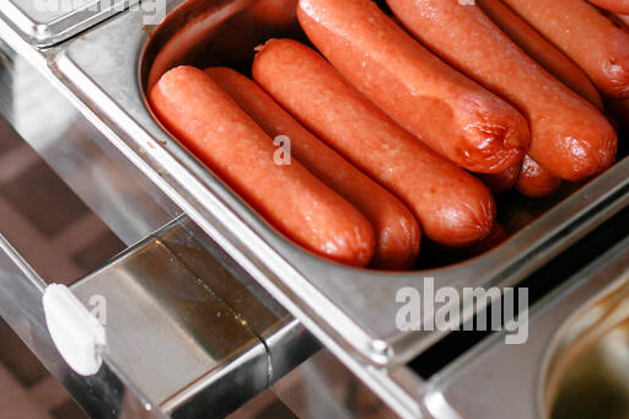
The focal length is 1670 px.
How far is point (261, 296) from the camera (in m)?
0.54
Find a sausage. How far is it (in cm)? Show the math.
Pixel: (375, 145)
Endpoints: (259, 49), (487, 234)
Size in pixels = sqrt((487 - 259)**2 + (234 - 49)**2) = 294 px
True size ~ 10.0 cm
Depth = focal length * true size / size in pixels = 1670 * 10.0 / 294 = 56.8 cm
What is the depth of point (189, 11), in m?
0.62
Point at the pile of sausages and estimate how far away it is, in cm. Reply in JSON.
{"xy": [520, 32], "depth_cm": 60.5}
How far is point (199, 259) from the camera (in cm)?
55.8
